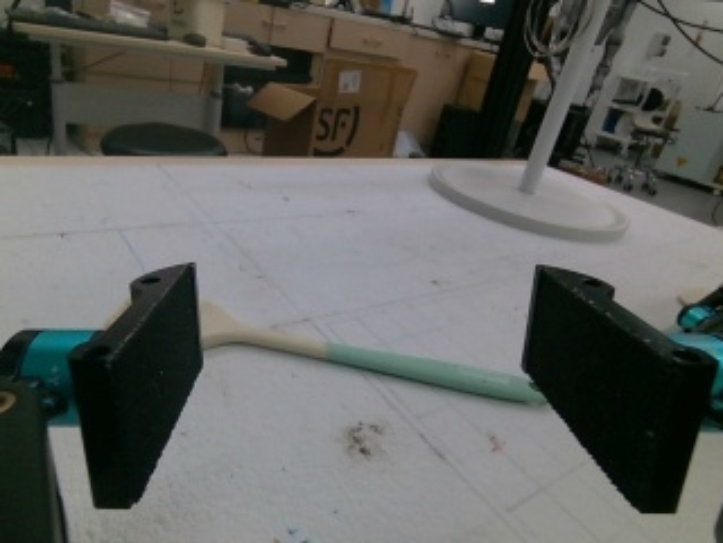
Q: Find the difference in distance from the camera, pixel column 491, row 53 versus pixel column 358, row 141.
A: 145 cm.
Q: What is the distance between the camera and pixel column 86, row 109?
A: 173 cm.
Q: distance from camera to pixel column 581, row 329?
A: 9 cm.
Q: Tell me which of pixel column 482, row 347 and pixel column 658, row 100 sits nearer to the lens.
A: Pixel column 482, row 347.
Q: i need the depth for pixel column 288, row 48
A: 267 cm.
